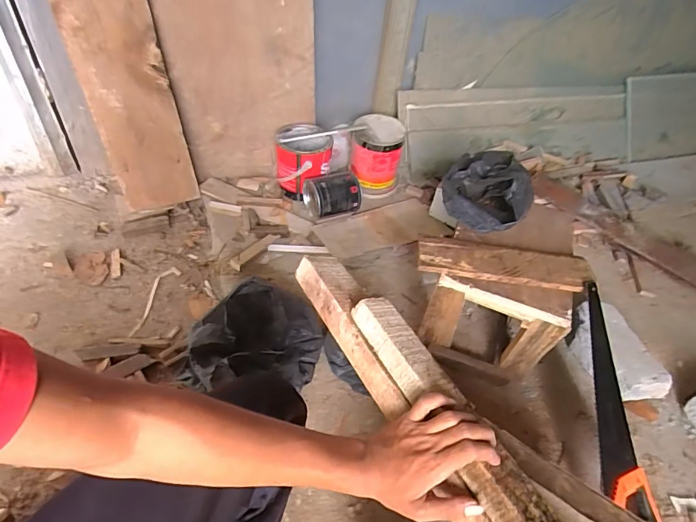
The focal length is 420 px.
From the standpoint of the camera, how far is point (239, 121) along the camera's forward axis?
1.142 metres

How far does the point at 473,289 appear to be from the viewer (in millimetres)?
729

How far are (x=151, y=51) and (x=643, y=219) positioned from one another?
4.658ft

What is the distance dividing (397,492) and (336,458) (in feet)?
0.236

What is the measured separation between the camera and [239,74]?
105.7 centimetres

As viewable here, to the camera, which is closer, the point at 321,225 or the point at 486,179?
the point at 486,179

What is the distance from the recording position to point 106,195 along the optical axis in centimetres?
115.7

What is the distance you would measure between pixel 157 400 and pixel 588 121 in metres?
1.649

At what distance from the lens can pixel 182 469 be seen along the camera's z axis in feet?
1.155

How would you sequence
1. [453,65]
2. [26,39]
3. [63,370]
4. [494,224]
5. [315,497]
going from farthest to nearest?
1. [453,65]
2. [26,39]
3. [494,224]
4. [315,497]
5. [63,370]

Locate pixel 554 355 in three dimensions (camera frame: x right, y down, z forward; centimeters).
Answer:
(43.4, 19.8, 87.8)

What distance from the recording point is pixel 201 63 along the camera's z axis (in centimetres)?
99.9

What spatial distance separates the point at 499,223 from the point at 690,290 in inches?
25.86

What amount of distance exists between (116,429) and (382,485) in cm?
26.7

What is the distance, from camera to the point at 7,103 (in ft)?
3.401

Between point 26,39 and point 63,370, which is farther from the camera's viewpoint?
point 26,39

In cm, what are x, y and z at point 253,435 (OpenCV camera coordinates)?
(-8.7, 16.1, 39.0)

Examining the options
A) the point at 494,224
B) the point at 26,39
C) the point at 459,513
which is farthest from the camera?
the point at 26,39

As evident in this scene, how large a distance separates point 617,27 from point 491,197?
39.90 inches

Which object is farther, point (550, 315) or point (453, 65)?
point (453, 65)

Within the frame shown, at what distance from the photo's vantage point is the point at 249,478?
38.8 centimetres

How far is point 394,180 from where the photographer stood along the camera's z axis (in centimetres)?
125.6

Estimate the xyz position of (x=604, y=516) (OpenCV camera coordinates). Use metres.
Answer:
(0.295, 0.294, 0.481)
